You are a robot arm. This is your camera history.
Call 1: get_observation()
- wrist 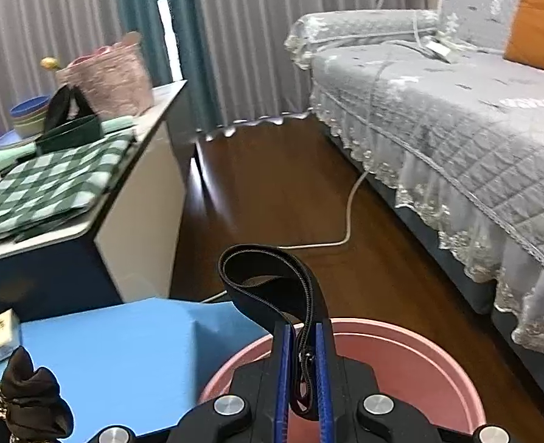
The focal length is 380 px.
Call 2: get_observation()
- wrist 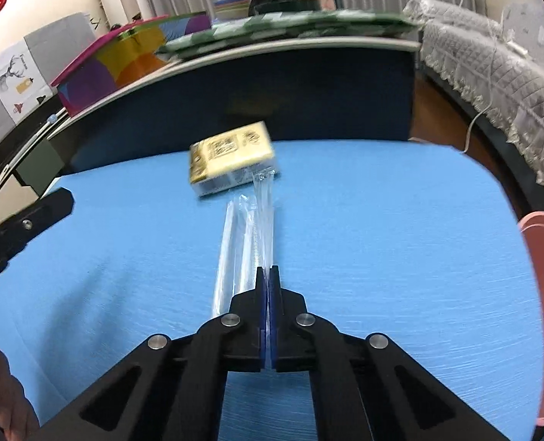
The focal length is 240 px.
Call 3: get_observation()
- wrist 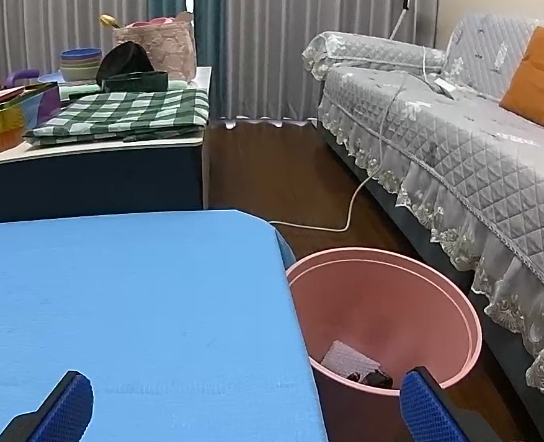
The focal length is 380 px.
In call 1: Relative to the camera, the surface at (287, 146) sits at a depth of 171.1 centimeters.
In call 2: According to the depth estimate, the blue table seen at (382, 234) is 14.1 centimeters from the camera.
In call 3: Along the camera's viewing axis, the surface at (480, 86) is 146.5 centimeters out.
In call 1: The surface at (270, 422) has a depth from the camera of 7.4 centimeters.
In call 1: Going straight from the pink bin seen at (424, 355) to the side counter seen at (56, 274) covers 39.0 centimeters.
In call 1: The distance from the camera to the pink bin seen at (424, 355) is 31.6 centimeters.
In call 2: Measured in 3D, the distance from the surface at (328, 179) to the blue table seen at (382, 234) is 6.4 centimeters.
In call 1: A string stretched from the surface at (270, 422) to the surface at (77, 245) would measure 34.1 centimeters.
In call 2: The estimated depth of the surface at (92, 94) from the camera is 24.1 centimeters.
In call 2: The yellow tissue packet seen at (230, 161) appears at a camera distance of 18.2 centimeters.
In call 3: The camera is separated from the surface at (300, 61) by 217.6 centimeters.
